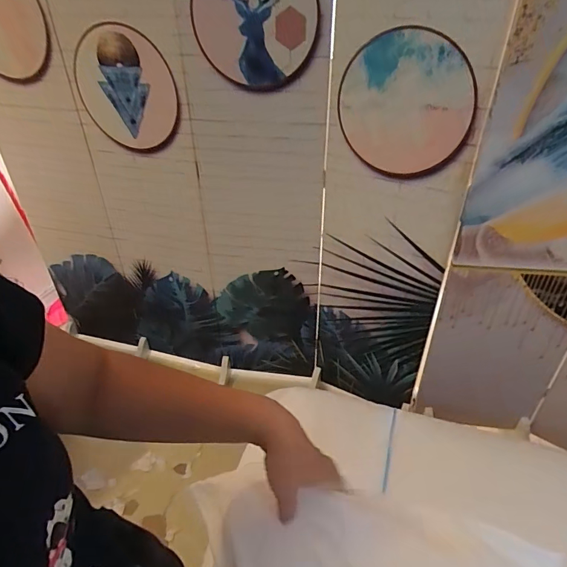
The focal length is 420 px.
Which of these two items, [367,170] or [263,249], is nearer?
[367,170]

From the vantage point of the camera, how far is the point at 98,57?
105.4cm

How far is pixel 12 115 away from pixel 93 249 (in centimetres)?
47.1

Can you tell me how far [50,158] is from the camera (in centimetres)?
125.5

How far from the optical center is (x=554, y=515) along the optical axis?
82.1cm

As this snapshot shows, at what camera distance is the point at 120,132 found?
1175 mm

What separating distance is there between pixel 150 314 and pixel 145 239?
0.325m

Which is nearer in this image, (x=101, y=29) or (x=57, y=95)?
(x=101, y=29)

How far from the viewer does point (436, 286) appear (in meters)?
1.202

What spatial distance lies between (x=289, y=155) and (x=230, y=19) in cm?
36.7

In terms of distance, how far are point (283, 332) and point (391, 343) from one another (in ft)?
1.310

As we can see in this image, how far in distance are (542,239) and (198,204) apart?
95.6 cm

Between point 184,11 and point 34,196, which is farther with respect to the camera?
point 34,196

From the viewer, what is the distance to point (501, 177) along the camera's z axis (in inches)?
38.72

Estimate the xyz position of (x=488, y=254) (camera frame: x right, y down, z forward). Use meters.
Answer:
(0.531, -0.075, 1.078)

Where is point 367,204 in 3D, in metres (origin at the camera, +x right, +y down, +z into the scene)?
(0.241, -0.227, 1.193)

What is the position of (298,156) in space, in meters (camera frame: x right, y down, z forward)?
(0.043, -0.366, 1.202)

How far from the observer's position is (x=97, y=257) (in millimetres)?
1488

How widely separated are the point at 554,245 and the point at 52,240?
5.108 ft

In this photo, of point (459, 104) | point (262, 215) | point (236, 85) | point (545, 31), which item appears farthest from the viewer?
point (262, 215)

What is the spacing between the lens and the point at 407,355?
1.382 m

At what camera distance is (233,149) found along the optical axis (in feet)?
3.902

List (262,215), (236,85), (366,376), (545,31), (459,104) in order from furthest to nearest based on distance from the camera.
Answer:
1. (366,376)
2. (262,215)
3. (236,85)
4. (459,104)
5. (545,31)
